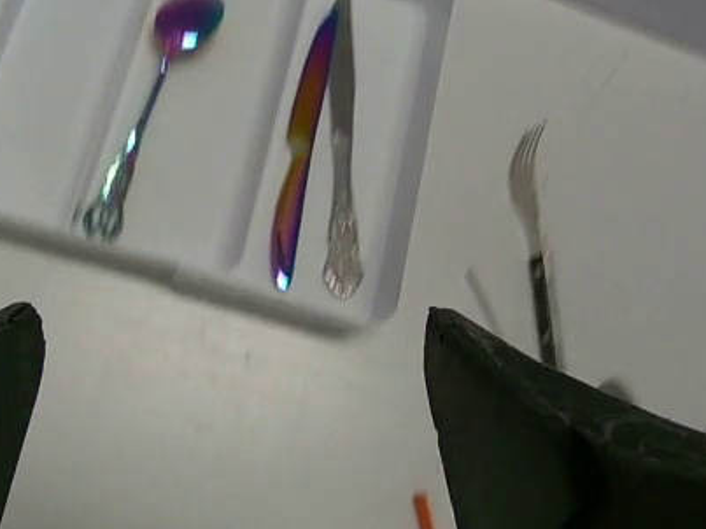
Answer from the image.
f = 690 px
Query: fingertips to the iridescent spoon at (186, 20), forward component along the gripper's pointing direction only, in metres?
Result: Something like 0.33 m.
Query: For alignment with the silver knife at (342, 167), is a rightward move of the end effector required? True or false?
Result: true
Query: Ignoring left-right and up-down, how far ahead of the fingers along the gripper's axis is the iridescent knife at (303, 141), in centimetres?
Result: Estimated 27 cm.
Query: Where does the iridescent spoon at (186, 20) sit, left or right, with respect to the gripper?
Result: Going by the photo, left.
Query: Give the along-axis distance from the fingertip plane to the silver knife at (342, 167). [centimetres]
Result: 26 cm along the approach axis.
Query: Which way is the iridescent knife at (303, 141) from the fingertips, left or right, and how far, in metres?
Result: My estimate is 0.04 m to the right.
